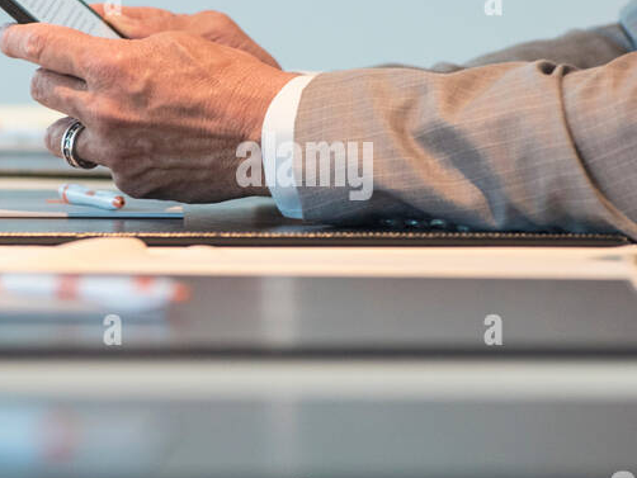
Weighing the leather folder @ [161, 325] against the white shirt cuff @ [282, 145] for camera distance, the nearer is the leather folder.
